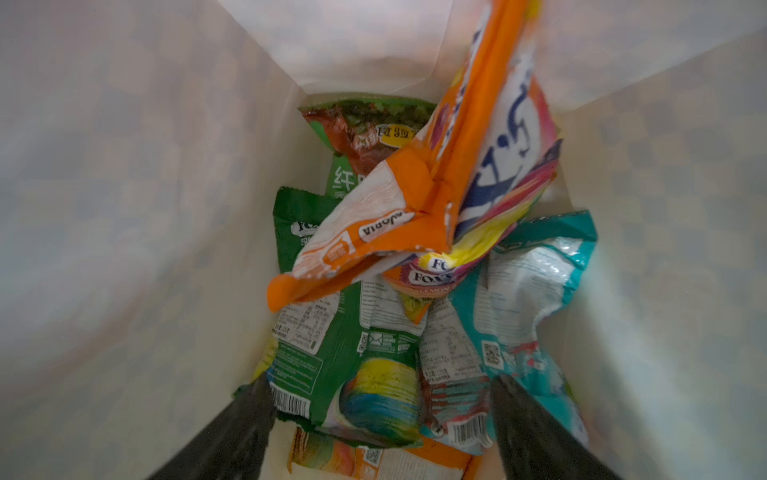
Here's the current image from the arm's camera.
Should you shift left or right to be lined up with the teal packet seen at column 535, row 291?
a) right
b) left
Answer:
a
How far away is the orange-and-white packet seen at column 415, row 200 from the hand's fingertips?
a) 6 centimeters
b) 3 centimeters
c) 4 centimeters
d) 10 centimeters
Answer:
a
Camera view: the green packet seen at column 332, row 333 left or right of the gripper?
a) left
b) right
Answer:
a
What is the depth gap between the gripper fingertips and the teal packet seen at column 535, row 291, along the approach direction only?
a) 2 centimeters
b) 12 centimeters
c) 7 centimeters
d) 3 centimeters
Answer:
c
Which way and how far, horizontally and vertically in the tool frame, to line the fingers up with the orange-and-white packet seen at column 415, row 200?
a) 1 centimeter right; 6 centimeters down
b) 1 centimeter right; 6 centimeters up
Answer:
b
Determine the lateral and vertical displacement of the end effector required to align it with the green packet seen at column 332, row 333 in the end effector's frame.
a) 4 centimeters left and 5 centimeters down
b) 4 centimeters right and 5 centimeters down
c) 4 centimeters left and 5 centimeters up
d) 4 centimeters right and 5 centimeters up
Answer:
a
